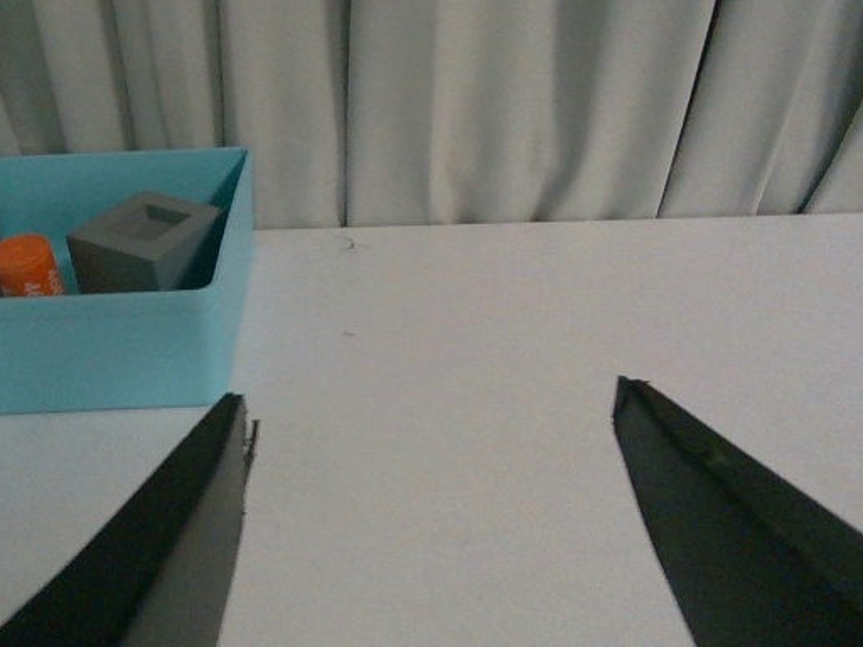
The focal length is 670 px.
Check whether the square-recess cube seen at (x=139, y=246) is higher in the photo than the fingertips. yes
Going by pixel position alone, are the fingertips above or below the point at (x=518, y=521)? above
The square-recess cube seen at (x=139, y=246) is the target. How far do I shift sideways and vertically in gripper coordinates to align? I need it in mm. left: 165 millimeters; down: 177 millimeters
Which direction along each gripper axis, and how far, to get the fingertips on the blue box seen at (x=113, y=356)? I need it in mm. left: 162 millimeters; down: 208 millimeters; forward: 267 millimeters
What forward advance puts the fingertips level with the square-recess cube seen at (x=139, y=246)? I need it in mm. 357 millimeters
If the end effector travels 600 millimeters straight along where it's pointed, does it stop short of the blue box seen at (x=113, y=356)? no
